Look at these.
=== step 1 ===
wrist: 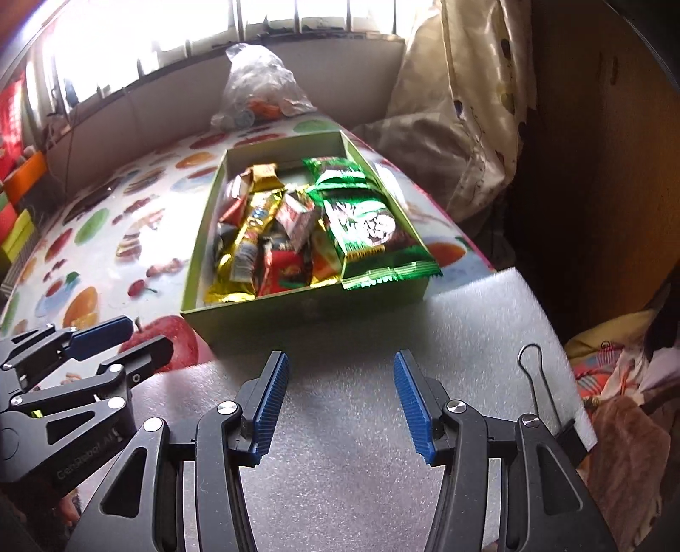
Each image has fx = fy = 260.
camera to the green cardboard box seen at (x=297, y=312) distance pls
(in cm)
It's roughly 15 centimetres from the lens.

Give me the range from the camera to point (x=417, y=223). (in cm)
Around 21 centimetres.

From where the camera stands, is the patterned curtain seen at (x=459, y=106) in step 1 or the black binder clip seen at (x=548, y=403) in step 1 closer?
The black binder clip.

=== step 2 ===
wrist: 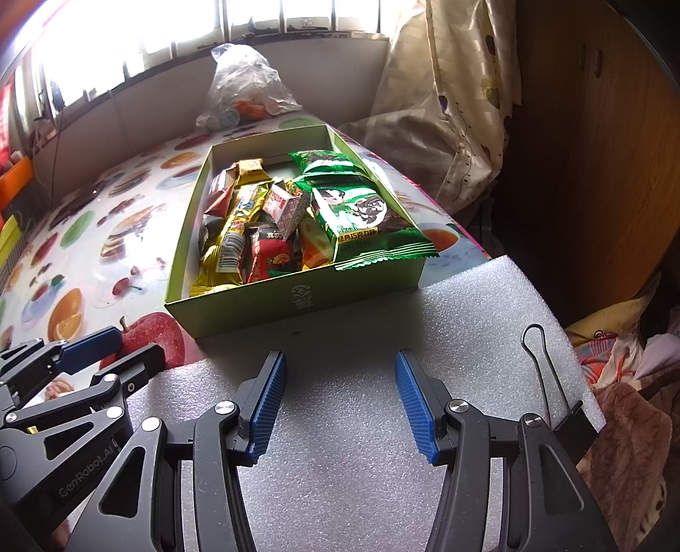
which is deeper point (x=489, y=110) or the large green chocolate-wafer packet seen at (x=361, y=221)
Point (x=489, y=110) is further.

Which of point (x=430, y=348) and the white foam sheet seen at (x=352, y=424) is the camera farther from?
Probably point (x=430, y=348).

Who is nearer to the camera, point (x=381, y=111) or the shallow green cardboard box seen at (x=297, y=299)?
Going with the shallow green cardboard box seen at (x=297, y=299).

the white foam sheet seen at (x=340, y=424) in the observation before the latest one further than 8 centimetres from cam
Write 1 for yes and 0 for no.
1

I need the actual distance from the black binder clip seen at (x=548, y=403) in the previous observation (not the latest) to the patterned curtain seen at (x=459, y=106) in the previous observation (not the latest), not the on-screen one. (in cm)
I get 57 centimetres.

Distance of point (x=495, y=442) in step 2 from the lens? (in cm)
It's about 6 centimetres away.

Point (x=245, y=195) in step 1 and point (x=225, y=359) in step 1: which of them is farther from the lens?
Point (x=245, y=195) in step 1 is deeper.

